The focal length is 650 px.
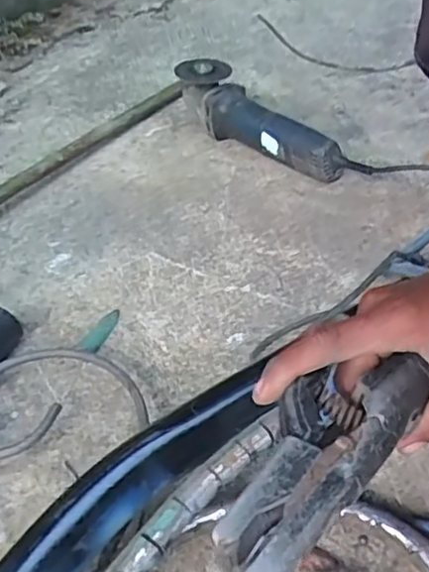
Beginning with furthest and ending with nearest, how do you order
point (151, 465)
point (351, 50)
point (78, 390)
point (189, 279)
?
point (351, 50) > point (189, 279) > point (78, 390) > point (151, 465)

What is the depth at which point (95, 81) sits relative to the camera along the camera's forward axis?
1172mm

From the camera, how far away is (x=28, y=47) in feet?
4.212

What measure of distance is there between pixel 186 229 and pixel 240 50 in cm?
59.3

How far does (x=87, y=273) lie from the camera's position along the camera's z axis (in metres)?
0.748

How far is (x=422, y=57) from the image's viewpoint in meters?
0.257

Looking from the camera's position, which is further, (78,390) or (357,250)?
(357,250)

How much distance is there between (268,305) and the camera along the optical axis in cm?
68.1

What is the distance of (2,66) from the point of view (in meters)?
1.217

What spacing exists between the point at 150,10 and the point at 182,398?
1107 millimetres

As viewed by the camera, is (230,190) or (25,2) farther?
(25,2)

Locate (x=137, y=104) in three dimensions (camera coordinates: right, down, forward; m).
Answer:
(-0.122, -0.290, 1.056)

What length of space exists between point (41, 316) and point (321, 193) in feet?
1.258

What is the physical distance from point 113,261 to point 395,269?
34.7 centimetres

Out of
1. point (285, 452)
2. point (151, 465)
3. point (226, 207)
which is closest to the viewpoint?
point (285, 452)

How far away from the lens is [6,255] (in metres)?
0.787

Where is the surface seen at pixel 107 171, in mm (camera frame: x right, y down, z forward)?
(-148, -158, 917)

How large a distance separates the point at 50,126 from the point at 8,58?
0.293m

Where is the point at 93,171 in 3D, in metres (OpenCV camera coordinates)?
(-0.168, -0.159, 0.923)

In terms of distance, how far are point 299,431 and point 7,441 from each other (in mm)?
363

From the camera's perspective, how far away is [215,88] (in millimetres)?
935

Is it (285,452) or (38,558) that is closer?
(285,452)

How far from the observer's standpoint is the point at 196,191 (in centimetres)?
86.4
